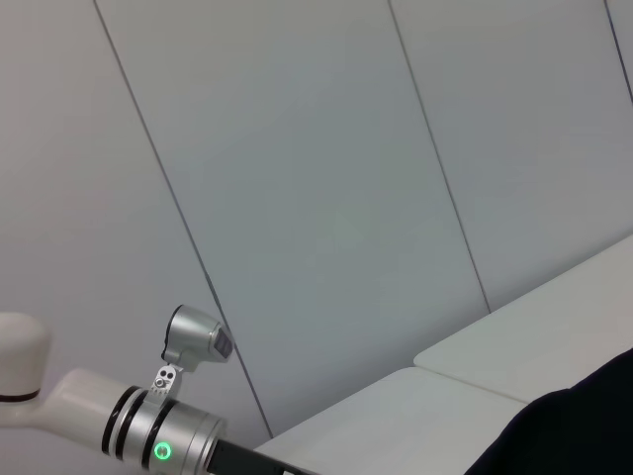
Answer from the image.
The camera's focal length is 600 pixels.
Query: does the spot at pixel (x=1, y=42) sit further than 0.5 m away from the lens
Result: Yep.
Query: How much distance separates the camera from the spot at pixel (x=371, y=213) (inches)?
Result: Around 34.6 in.
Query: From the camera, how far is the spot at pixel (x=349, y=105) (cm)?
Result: Around 85.9 cm.
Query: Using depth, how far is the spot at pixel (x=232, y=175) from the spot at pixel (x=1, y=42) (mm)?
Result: Around 309 mm.
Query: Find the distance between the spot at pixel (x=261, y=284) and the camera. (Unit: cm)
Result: Around 82.8 cm.
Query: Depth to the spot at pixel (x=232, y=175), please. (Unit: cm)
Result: Around 80.7 cm.
